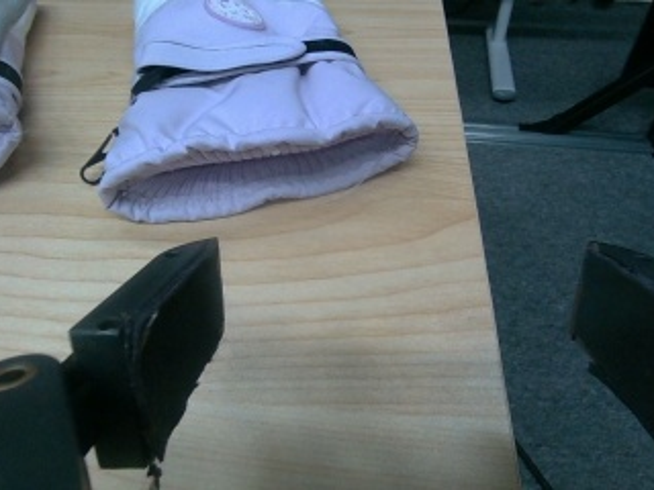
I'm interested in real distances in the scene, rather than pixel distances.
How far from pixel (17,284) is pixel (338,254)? 111 mm
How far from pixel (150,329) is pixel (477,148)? 1276 mm
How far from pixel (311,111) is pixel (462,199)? 69 mm
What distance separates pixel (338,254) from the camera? 161 mm
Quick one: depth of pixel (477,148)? 1227 mm
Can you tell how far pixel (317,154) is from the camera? 176 mm
